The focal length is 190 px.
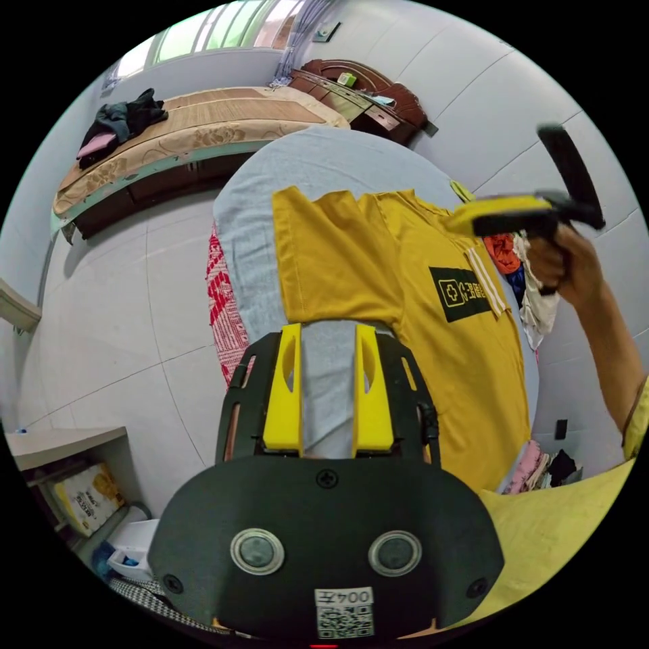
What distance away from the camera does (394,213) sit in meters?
0.39

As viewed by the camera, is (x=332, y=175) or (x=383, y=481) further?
(x=332, y=175)

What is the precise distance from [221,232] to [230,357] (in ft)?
0.61

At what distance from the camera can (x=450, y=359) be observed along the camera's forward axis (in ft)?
1.12

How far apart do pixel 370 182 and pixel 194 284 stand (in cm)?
122.6

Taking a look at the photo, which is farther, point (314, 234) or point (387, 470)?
point (314, 234)

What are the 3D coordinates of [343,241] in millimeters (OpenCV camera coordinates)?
(24, -149, 294)

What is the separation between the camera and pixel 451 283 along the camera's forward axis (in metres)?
0.41

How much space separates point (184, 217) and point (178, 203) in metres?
0.23

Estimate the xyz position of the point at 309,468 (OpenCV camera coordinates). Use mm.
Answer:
(-6, 41, 48)

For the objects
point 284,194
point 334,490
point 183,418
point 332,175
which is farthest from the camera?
point 183,418

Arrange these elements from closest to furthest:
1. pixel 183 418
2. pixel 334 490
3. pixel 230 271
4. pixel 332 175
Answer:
pixel 334 490 → pixel 230 271 → pixel 332 175 → pixel 183 418

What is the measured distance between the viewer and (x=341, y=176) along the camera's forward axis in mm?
370

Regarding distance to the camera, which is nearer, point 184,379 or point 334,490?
point 334,490

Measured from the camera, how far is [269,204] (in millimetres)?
277

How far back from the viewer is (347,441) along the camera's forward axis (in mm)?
227

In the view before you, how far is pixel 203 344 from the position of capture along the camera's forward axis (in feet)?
3.37

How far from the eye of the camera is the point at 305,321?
0.25 metres

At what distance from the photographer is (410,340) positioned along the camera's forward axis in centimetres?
30.0

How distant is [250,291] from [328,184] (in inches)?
12.08

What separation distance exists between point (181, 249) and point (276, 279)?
56.16 inches

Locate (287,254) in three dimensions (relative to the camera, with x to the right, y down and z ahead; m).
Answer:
(-0.059, -0.111, 0.260)

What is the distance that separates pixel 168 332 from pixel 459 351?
143.2cm
